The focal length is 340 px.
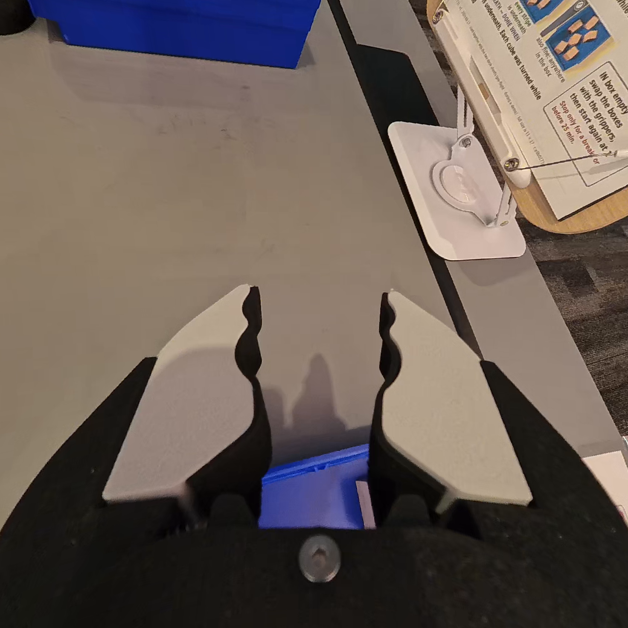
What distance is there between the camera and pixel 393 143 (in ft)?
1.543

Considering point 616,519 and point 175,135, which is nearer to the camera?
point 616,519

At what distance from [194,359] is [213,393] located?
0.014 m

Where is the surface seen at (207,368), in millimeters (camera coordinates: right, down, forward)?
(-27, 14, 87)

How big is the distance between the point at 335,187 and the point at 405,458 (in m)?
0.394

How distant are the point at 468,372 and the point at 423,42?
0.732 metres

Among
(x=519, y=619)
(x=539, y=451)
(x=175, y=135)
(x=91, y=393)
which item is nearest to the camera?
(x=519, y=619)

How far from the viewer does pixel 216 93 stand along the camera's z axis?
1.369 feet

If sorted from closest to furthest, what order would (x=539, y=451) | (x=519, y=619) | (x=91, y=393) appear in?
(x=519, y=619) → (x=539, y=451) → (x=91, y=393)

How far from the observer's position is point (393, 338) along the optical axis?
98mm

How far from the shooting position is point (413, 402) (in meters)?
0.078

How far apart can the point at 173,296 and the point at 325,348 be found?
0.480 feet

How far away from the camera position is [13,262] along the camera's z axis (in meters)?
0.283

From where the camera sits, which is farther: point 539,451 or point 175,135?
point 175,135

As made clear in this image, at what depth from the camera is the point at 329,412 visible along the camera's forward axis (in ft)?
1.016

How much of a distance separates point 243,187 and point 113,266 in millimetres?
155

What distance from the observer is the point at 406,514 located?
0.056 meters

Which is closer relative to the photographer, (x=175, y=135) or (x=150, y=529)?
(x=150, y=529)

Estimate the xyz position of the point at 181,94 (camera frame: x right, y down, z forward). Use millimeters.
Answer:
(-151, -249, 401)

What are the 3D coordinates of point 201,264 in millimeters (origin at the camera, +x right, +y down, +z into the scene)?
(-106, -46, 329)

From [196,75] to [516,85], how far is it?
34.8 cm

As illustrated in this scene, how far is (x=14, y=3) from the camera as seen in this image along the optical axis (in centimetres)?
35.8

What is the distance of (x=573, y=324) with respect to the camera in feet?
4.987
